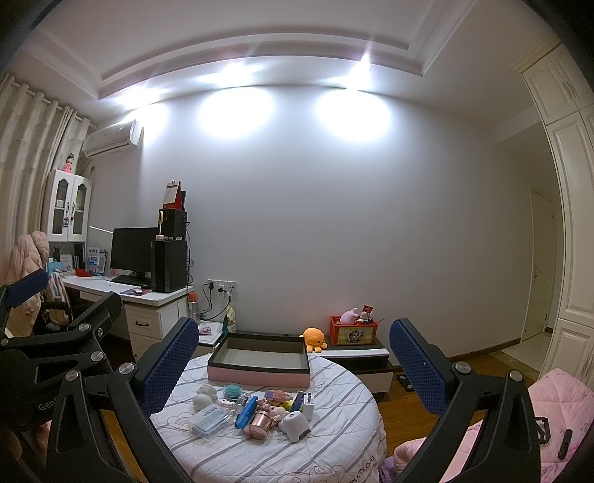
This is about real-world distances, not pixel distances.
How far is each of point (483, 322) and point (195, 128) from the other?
11.247 ft

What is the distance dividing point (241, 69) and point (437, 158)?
1911mm

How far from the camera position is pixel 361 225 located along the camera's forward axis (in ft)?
5.595

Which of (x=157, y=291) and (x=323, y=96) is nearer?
(x=157, y=291)

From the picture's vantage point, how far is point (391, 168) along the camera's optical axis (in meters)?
1.693

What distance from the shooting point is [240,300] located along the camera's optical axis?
1718mm

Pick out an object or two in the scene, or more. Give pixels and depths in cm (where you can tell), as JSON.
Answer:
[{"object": "charger", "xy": [308, 403], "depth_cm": 41.8}, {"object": "tray", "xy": [259, 366]}, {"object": "desk", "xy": [149, 297], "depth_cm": 121.2}, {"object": "case", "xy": [210, 422], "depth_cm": 34.2}, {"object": "low cabinet", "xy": [371, 355], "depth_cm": 133.8}, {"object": "cup", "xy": [257, 427], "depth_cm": 33.9}]

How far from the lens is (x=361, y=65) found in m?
1.298

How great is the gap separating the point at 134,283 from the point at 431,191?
258.4cm

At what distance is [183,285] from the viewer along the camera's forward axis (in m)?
1.596

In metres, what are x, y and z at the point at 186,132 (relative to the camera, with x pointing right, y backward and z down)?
(-0.954, -1.690, -1.094)

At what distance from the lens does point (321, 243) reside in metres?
1.708

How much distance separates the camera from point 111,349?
5.193 feet

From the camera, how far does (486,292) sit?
1.711 meters

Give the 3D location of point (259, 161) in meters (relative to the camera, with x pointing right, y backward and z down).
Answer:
(-0.258, -1.694, -0.734)

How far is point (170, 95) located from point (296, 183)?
1622 mm

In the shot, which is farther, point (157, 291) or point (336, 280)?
point (336, 280)
